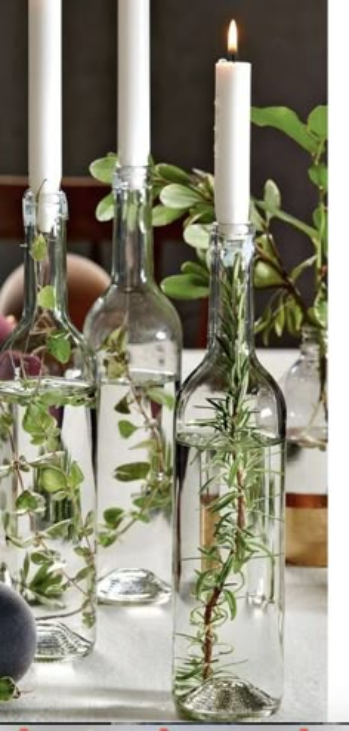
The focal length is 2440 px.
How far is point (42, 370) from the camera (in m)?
1.55
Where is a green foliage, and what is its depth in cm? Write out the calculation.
Position in the image: (228, 502)
Opposite edges: (201, 684), (241, 258)
Size in pixels = √((241 − 201)² + (684 − 258)²) = 428 px
Real size ≈ 25.7 cm
Distance from the camera = focal length × real size ÷ size in pixels = 2440 × 25.7 ÷ 428 = 146.5 cm
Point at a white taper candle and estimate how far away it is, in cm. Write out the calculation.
Position in the image: (232, 142)
Opposite edges: (231, 224), (232, 49)
Size in pixels = √((232 − 231)² + (224 − 49)²) = 175 px
Real size ≈ 10.5 cm
Distance from the camera = focal length × real size ÷ size in pixels = 2440 × 10.5 ÷ 175 = 146.4 cm
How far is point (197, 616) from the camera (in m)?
1.48
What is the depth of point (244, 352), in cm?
147.9
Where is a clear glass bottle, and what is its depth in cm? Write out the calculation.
Position in the image: (231, 511)
Opposite edges: (226, 719), (235, 227)
Size in pixels = √((235 − 226)² + (719 − 227)²) = 492 px
Real size ≈ 29.7 cm
Distance from the camera = focal length × real size ÷ size in pixels = 2440 × 29.7 ÷ 492 = 147.3 cm
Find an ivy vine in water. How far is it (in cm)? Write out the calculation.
Position in the image: (153, 444)
Opposite edges: (126, 326), (144, 521)
Size in pixels = √((144 − 126)² + (521 − 326)²) = 196 px
Real size ≈ 13.9 cm
Distance from the camera = focal length × real size ÷ size in pixels = 2440 × 13.9 ÷ 196 = 173.0 cm
